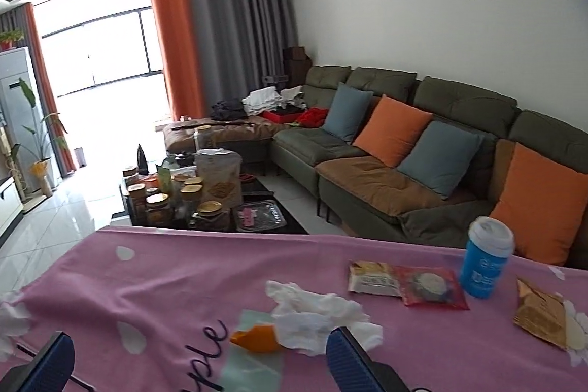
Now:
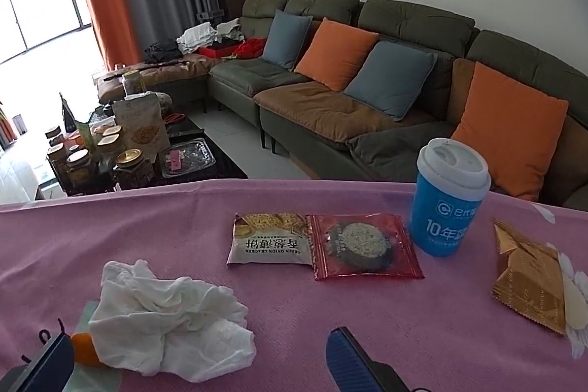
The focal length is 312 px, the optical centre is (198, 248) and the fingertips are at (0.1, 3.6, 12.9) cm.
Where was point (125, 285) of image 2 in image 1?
[290, 296]
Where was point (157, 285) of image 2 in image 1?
[313, 297]
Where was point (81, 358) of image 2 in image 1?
[252, 346]
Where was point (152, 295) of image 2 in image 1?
[313, 303]
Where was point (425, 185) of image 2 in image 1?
[473, 247]
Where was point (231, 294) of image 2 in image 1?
[361, 308]
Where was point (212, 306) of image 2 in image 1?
[348, 314]
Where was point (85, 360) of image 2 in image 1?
[254, 348]
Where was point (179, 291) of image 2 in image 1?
[331, 302]
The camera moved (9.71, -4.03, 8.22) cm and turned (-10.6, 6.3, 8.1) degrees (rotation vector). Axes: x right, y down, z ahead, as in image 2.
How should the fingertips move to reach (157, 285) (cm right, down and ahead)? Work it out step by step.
Match in image 1: (313, 297)
Lens distortion: too large to triangulate
Estimated depth ≈ 18.0 cm
Right of the camera = (x − centre x) × depth ÷ focal length = (157 − 198) × 18.0 ÷ 312 = -2.4 cm
Down from the camera = (y − centre y) × depth ÷ focal length = (285 − 248) × 18.0 ÷ 312 = 2.1 cm
From the fingertips = (right, down, depth) − fingertips = (-2.4, 2.1, 18.0) − (0.1, 3.6, 12.9) = (-2.5, -1.5, 5.1) cm
Would the fingertips close on that exact spot? no
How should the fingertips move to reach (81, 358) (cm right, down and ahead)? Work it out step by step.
Match in image 1: (252, 346)
Lens distortion: too large to triangulate
Estimated depth ≈ 17.3 cm
Right of the camera ≈ -7.2 cm
Down from the camera ≈ 6.7 cm
From the fingertips = (right, down, depth) − fingertips = (-7.2, 6.7, 17.3) − (0.1, 3.6, 12.9) = (-7.3, 3.1, 4.4) cm
Would the fingertips close on that exact spot? no
